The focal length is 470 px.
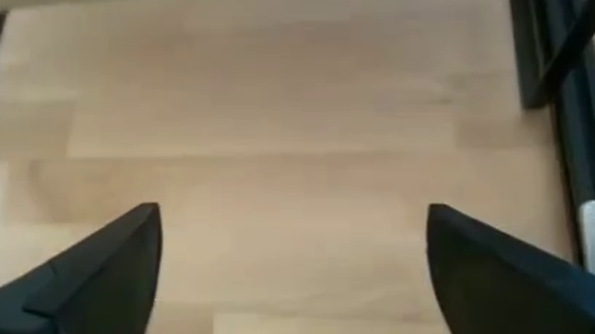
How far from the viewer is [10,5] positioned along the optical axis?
19.2 cm

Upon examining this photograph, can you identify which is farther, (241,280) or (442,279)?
(241,280)

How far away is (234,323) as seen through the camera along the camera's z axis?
0.919 feet

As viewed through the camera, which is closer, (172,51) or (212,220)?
(212,220)

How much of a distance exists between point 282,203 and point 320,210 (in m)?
0.024

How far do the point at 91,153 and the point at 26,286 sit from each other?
0.288m

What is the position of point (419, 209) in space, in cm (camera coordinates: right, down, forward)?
(6.9, 2.4, 27.9)

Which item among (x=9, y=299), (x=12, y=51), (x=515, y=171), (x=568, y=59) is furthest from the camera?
(x=12, y=51)

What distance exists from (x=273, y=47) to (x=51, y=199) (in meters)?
0.191

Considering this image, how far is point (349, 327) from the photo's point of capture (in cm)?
26.9

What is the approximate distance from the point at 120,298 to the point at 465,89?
0.266 meters

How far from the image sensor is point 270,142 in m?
0.307

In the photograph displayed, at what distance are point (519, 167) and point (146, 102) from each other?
24.3 cm

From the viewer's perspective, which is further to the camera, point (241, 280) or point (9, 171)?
point (9, 171)

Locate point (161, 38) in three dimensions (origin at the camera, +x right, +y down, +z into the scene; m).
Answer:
(-0.103, -0.097, 0.345)

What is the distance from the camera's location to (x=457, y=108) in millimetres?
290

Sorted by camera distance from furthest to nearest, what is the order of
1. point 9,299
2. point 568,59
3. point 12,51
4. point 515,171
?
point 12,51 → point 515,171 → point 568,59 → point 9,299

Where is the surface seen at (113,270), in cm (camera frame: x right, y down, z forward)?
(-2.8, 1.6, 7.0)

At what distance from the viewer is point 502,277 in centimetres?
7.9

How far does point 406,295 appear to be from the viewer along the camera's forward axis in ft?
0.879

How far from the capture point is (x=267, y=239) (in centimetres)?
29.0

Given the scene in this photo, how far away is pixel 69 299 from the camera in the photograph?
0.061 meters

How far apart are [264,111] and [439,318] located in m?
0.160
